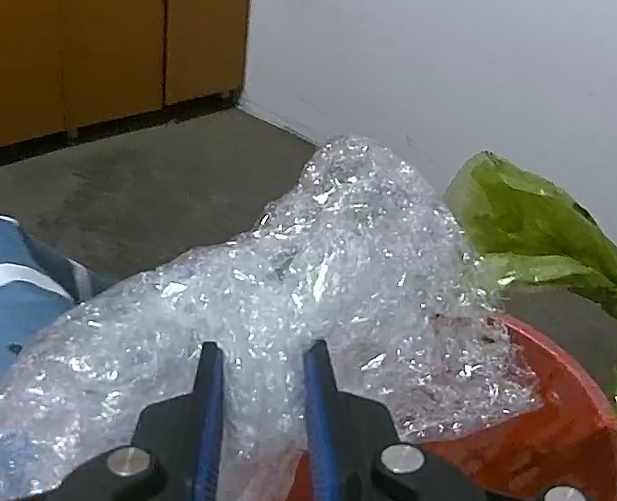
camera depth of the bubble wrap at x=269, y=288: 5.2 in
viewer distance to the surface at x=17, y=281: 14.1 in
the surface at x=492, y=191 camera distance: 9.1 in
